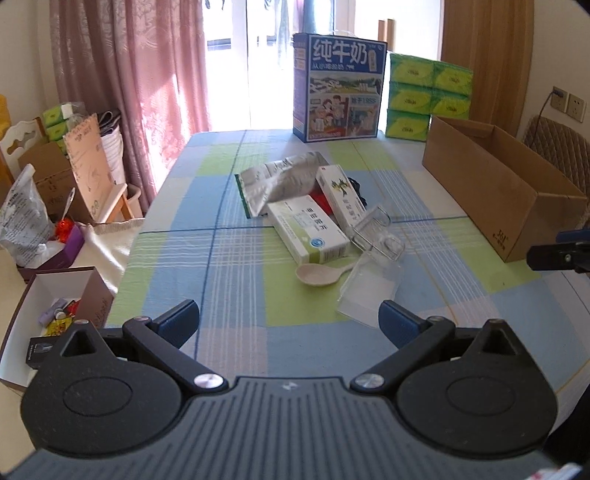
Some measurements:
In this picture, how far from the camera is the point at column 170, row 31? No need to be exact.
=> 107 cm.
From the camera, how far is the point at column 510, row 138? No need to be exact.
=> 47 cm.
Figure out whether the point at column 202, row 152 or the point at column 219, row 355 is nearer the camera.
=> The point at column 219, row 355.
